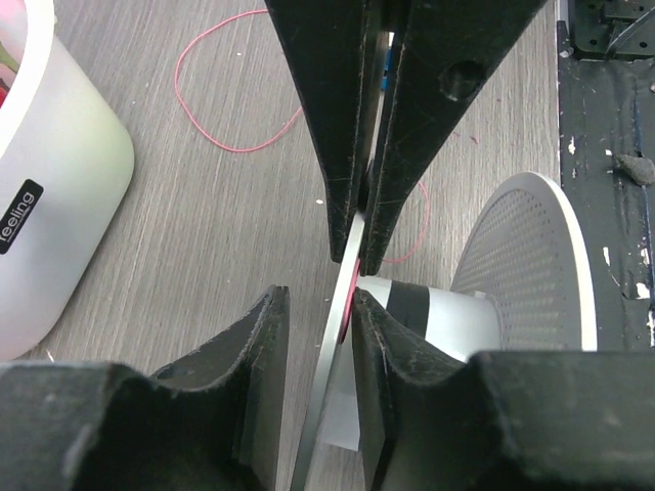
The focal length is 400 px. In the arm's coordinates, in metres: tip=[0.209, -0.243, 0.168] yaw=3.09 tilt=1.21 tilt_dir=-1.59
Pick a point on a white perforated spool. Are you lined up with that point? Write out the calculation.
White perforated spool: pixel (524, 256)
Going straight down, the gripper lands at: (343, 340)
Offset right in the image ≈ 0.077 m
Offset up in the image ≈ 0.014 m
Image right, in the arm's axes = (cos(yaw), sin(yaw)) = (cos(3.09), sin(3.09)) = (-0.999, 0.052)
Image up, in the arm's axes = (-sin(yaw), cos(yaw)) = (-0.052, -0.999)
Move = offset right · image right + offset up · image up = 0.077 · (-0.999, 0.052) + 0.014 · (-0.052, -0.999) = (-0.078, -0.010) m
Goal = tip + move = (0.209, -0.243) + (-0.078, -0.010) = (0.131, -0.253) m
Length of the move = √((-0.078)² + (-0.010)²) = 0.079 m
Lined up (within 0.02 m)? 0.079 ≥ 0.02, so no
